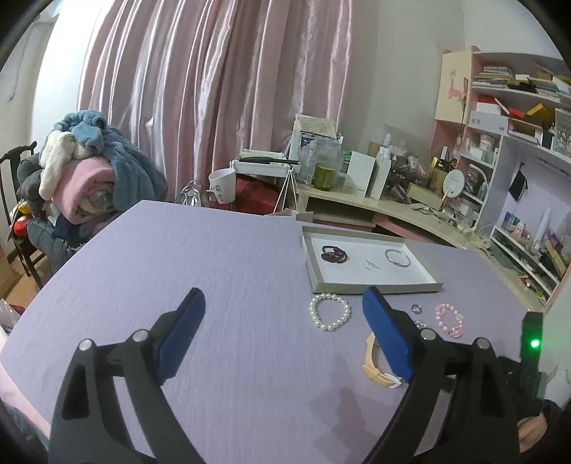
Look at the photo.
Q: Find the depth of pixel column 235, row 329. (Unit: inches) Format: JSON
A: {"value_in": 10.3}
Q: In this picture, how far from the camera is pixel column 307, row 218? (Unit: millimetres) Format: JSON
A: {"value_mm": 858}
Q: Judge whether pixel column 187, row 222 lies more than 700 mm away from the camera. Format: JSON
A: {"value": false}
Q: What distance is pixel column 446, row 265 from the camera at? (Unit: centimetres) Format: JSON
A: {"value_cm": 50.1}
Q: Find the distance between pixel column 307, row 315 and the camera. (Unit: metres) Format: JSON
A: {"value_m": 0.304}
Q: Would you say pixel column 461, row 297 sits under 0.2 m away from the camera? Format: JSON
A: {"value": false}
